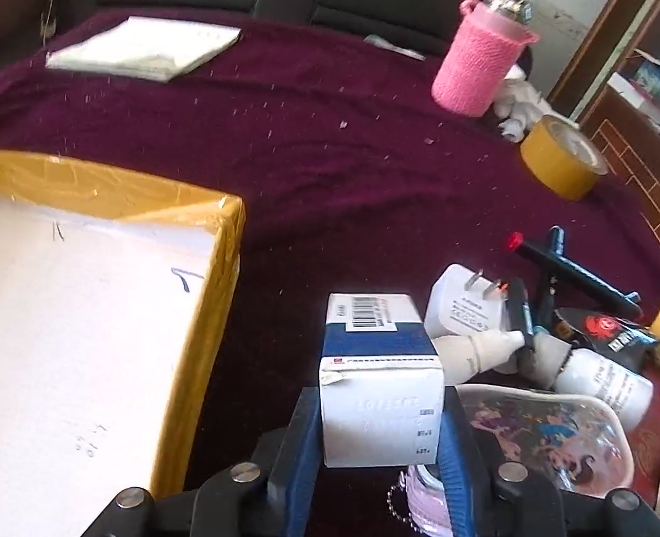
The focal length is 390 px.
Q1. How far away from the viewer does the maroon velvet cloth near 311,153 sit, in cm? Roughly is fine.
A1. about 29 cm

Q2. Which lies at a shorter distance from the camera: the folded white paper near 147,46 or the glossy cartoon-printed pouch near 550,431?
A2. the glossy cartoon-printed pouch

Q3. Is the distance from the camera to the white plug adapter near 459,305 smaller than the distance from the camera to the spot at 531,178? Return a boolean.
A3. true

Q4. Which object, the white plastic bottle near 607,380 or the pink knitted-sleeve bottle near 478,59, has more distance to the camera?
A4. the pink knitted-sleeve bottle

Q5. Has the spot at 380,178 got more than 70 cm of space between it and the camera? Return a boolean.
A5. false

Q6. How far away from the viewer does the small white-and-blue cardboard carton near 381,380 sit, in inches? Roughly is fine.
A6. about 4 in

